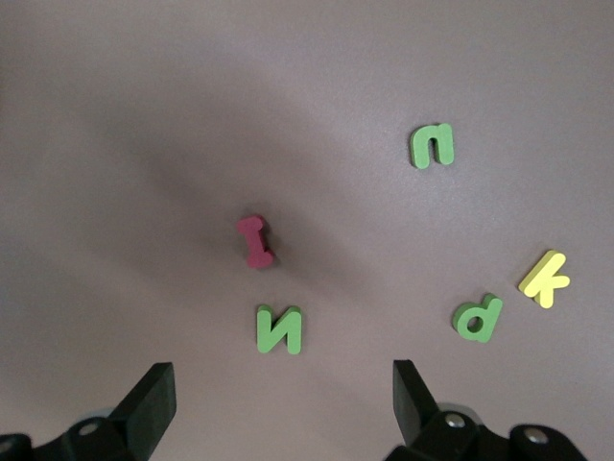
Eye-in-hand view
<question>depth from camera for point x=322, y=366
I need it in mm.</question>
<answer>259 mm</answer>
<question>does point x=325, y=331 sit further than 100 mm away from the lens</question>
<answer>yes</answer>
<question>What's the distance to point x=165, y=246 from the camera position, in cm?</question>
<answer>24.3 cm</answer>
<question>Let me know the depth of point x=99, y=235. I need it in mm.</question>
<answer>243 mm</answer>
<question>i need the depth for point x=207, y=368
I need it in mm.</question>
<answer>263 mm</answer>
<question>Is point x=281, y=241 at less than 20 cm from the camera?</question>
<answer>no</answer>
